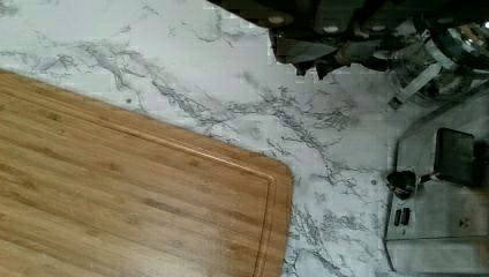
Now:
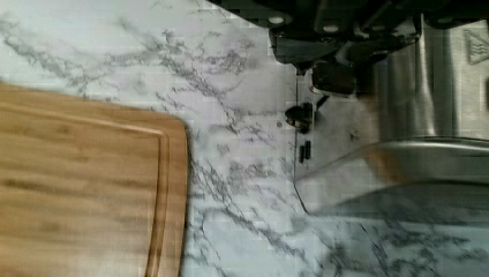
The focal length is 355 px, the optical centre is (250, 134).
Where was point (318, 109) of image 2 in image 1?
[423, 183]
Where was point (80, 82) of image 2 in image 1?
[207, 123]
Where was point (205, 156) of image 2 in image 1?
[303, 201]
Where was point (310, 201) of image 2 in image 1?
[400, 263]
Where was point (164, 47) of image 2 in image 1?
[278, 101]
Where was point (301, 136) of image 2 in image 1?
[398, 201]
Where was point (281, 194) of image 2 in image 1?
[369, 248]
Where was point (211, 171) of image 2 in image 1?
[307, 215]
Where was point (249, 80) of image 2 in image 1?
[349, 137]
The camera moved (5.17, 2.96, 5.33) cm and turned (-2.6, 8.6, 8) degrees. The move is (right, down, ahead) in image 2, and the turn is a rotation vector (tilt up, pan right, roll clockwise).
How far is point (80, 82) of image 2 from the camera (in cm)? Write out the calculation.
Match in image 1: (207, 123)
Lens distortion: small
With the camera's turn undone = (207, 123) rotated by (2.6, -8.6, -8) degrees = (149, 116)
Parallax in x = 149 - 80 = 69 px
Pixels from centre = 149 - 250 = -101 px
Depth = (focal length * move right - pixels from centre * move ahead) / parallax = (355 * 5.17 - (-101) * 5.33) / 69 = (1835.35 - (-538.33)) / 69 = 2373.68 / 69 = 34.4 cm
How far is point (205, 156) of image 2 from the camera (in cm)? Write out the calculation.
Match in image 1: (303, 201)
Lens distortion: small
With the camera's turn undone = (303, 201) rotated by (2.6, -8.6, -8) degrees = (257, 180)
Parallax in x = 257 - 205 = 52 px
Pixels from centre = 257 - 250 = 7 px
Depth = (focal length * move right - pixels from centre * move ahead) / parallax = (355 * 5.17 - 7 * 5.33) / 52 = (1835.35 - 37.31) / 52 = 1798.04 / 52 = 34.6 cm
